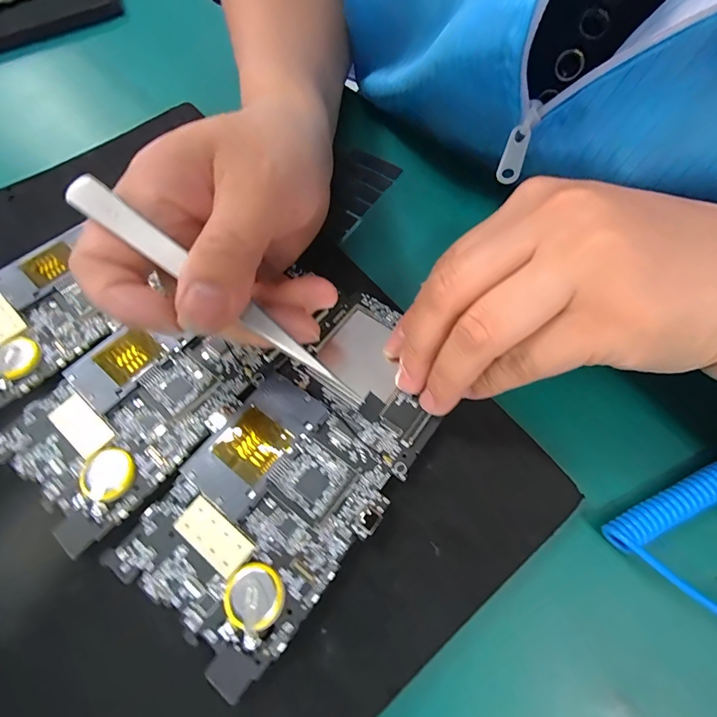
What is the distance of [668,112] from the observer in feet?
0.485

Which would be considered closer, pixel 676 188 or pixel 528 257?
pixel 528 257

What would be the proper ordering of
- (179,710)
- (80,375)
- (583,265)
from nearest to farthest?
1. (583,265)
2. (80,375)
3. (179,710)

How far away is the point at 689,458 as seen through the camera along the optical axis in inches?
6.63

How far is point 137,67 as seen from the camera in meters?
0.380

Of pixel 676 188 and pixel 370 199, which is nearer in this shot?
pixel 676 188

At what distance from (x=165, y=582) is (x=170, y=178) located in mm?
145

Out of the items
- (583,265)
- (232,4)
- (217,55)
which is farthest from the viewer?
(217,55)

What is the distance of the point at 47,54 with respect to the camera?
0.347 meters

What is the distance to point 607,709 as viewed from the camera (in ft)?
2.057

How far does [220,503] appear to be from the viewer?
152mm

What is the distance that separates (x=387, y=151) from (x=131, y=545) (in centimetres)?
26.0

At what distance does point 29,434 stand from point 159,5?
0.412 m

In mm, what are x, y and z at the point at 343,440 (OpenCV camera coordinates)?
(-7, 35, 167)

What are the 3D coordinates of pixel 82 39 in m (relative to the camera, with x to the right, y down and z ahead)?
(-0.248, -0.287, 0.349)

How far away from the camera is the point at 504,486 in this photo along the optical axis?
0.533 ft

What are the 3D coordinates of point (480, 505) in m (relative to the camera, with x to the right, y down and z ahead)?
(0.051, 0.061, 0.161)

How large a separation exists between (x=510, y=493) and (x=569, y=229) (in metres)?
0.104

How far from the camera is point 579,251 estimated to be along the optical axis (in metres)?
0.116

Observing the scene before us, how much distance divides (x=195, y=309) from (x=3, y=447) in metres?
0.116

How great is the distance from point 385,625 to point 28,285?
0.761 feet

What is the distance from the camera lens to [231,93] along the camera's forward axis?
458mm
